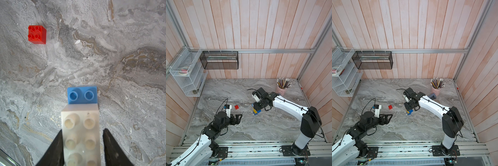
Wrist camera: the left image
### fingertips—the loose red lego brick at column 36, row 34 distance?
0.208 m from the fingertips.

